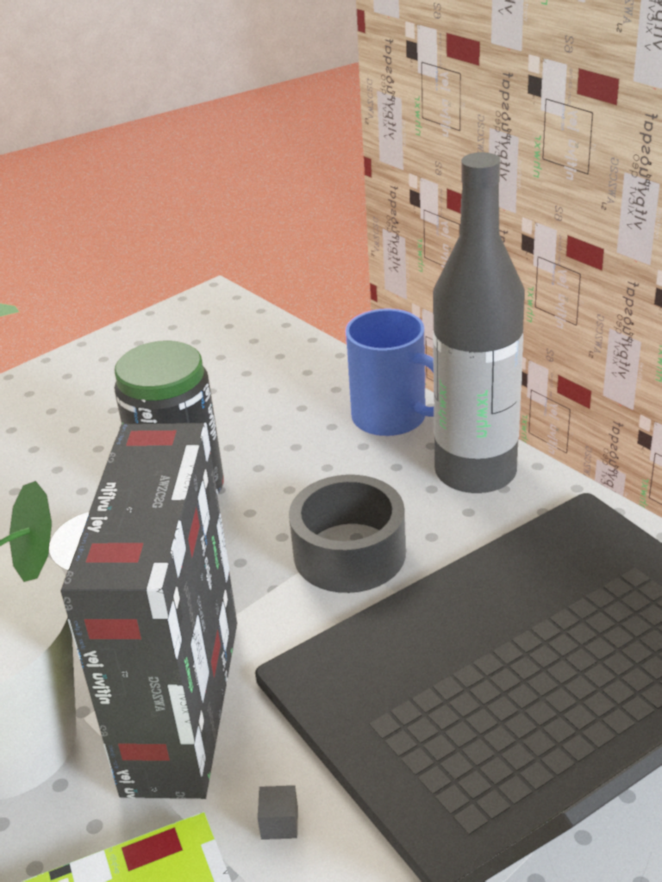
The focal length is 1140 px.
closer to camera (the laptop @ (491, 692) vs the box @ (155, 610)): The box.
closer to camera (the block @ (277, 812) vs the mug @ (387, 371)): The block.
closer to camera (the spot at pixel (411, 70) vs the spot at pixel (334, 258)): The spot at pixel (411, 70).
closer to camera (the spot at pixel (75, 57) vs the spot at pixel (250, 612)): The spot at pixel (250, 612).
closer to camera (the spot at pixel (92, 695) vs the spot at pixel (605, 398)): The spot at pixel (92, 695).
